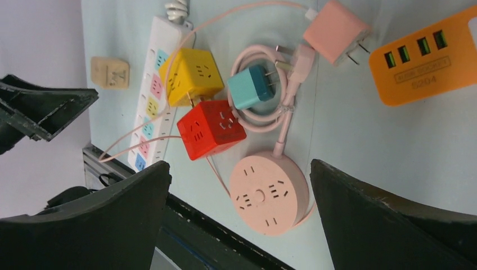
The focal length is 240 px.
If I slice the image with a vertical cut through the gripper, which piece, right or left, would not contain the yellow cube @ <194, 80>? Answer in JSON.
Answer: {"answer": "right"}
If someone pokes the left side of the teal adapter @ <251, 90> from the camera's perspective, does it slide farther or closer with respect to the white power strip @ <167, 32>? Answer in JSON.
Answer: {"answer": "farther"}
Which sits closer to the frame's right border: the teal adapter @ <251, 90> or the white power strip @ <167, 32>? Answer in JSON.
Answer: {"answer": "the teal adapter"}
